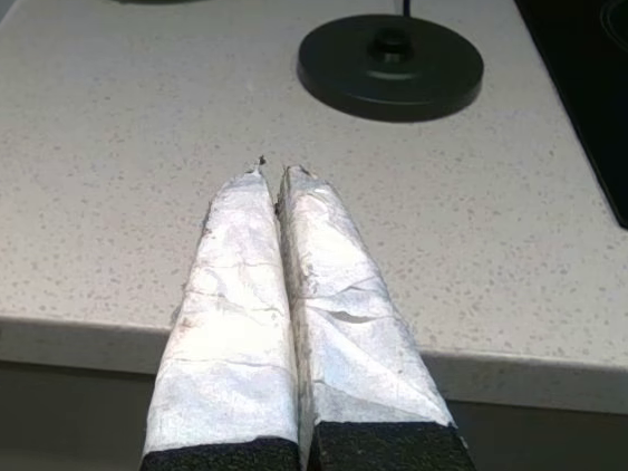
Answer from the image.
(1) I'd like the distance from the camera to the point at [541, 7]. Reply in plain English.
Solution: About 27.0 in.
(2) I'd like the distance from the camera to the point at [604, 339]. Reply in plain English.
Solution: About 16.0 in.
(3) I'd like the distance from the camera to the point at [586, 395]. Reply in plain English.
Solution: About 16.0 in.
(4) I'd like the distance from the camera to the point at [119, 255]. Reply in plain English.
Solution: About 16.5 in.
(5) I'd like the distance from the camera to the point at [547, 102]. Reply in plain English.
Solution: About 22.7 in.
